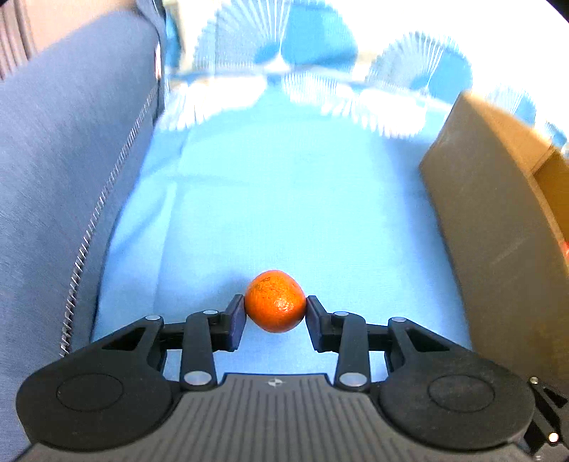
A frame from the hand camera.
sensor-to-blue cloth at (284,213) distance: 26.0 cm
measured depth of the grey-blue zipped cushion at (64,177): 14.9 cm
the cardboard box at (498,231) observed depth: 18.5 cm
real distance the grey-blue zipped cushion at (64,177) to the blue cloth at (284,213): 20.3 cm
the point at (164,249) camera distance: 22.7 cm
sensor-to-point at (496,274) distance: 18.5 cm
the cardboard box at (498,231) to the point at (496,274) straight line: 4.1 cm
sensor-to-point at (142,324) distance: 8.5 cm
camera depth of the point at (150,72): 28.6 cm
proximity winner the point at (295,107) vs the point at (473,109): The point at (473,109)
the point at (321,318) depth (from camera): 10.8 cm
